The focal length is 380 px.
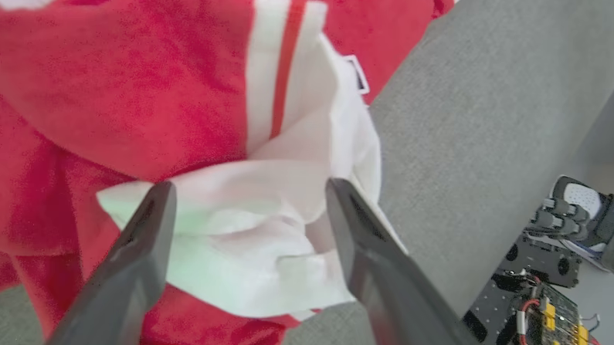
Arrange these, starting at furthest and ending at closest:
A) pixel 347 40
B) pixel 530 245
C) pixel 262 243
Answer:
pixel 530 245
pixel 347 40
pixel 262 243

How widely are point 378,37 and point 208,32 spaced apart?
10.7 cm

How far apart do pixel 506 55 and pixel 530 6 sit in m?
0.047

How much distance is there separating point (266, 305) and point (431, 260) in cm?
15.1

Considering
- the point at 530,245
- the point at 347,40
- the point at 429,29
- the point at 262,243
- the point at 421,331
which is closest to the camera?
the point at 421,331

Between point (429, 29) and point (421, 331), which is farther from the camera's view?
point (429, 29)

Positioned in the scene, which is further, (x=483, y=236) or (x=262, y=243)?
(x=483, y=236)

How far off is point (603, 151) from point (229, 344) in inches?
36.78

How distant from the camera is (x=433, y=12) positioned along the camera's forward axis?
0.217 meters

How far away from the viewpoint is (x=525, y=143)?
0.285 meters

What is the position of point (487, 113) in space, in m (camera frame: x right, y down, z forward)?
(0.118, -0.040, 0.265)

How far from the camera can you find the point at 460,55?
0.824ft

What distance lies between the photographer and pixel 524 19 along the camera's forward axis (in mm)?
278

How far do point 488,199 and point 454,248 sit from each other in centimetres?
4.2

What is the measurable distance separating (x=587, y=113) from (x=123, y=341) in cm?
36.5

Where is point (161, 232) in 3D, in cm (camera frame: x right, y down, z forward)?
(-3.3, 1.4, 8.5)

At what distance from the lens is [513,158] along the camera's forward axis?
280 millimetres

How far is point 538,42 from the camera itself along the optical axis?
0.286 meters

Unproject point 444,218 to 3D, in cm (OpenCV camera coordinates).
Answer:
(8.4, 2.8, 25.3)

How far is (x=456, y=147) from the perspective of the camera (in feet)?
0.832

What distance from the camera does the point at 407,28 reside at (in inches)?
7.92

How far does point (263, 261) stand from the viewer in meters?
0.124

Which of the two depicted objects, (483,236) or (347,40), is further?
(483,236)
